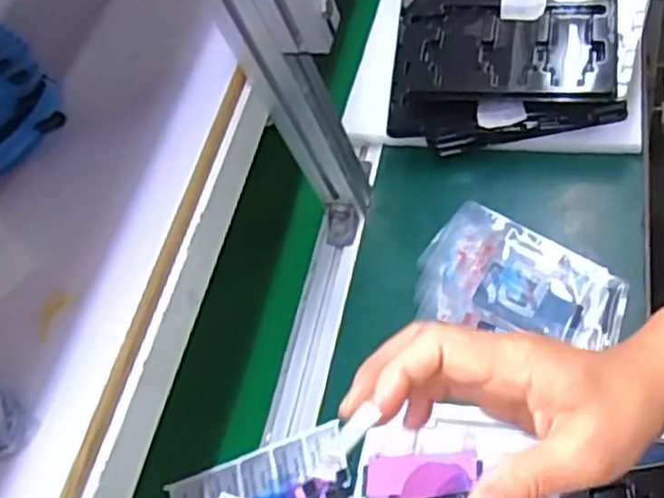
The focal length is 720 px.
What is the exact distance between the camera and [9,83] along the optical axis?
0.598 m

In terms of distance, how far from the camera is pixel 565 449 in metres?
0.287

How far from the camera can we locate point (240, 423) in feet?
3.240

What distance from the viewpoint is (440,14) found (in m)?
0.797

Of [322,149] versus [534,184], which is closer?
[322,149]

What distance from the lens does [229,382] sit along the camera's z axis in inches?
38.86

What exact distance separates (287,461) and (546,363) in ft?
1.367

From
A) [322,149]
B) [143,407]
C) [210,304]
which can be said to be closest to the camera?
[143,407]

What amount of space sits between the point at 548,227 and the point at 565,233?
0.100ft

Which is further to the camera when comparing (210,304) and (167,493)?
(210,304)

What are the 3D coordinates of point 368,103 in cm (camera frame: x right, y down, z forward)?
(6.2, -23.4, 117.4)

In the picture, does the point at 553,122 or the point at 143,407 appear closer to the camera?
the point at 143,407

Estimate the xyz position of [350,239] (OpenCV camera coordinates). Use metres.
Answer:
(0.024, -0.011, 0.774)

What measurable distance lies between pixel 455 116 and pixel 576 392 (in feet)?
1.643

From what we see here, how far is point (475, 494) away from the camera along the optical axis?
0.281 m

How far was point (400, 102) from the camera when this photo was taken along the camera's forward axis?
2.587 ft

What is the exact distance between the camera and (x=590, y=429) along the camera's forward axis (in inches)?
11.43

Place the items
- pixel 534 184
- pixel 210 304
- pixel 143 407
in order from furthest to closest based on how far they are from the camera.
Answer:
pixel 210 304 > pixel 534 184 > pixel 143 407

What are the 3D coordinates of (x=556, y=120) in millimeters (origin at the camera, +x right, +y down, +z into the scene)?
(235, -136, 730)

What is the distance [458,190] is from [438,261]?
119 mm

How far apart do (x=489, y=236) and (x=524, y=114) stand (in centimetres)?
13.7

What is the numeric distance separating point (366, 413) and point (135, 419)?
32.0 centimetres

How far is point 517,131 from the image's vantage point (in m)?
0.746
